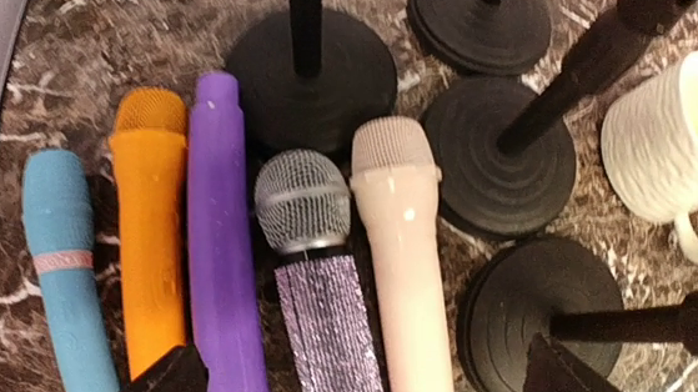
The left/right displacement of the white mug relative to the tool tip is eighteen centimetres to the right.
Right now, the beige microphone is twelve centimetres from the gripper tips.
